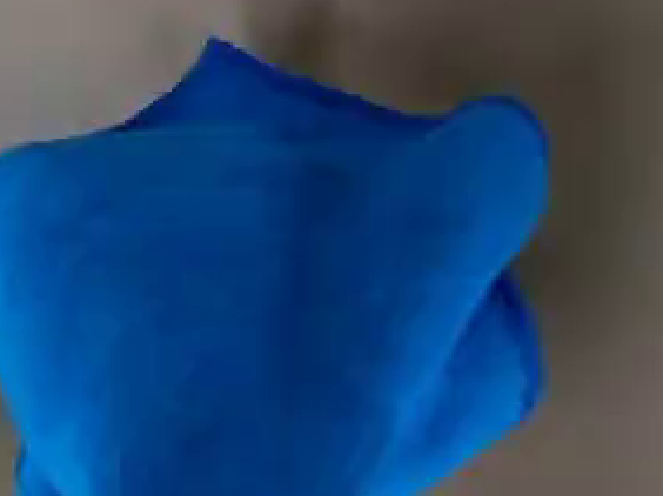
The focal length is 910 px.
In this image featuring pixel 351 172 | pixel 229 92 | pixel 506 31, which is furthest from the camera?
pixel 506 31

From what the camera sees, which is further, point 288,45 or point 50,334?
point 288,45

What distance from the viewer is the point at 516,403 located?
0.758ft

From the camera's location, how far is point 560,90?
0.273 metres

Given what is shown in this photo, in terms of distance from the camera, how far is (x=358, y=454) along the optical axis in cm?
14.8

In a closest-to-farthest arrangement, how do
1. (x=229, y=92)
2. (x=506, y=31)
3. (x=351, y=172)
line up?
(x=351, y=172) < (x=229, y=92) < (x=506, y=31)

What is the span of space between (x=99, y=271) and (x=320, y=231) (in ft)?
0.142

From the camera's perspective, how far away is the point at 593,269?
0.290 m

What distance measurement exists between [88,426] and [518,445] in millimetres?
191

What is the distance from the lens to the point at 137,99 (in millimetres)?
282

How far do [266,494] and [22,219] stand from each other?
8.9 cm

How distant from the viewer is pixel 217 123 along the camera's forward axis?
0.676ft

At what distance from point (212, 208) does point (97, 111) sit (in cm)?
12.0

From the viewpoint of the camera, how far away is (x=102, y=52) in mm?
278

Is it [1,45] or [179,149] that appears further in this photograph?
[1,45]

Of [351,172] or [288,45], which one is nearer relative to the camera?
[351,172]

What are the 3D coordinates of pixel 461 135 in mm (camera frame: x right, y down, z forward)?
(27, -24, 192)

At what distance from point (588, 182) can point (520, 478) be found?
0.345 ft

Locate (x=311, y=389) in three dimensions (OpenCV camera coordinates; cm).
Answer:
(-0.3, 2.3, 15.1)

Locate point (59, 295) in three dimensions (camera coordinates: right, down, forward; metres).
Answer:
(-0.052, 0.009, 0.174)

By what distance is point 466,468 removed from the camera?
0.314m

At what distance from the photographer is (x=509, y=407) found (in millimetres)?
227
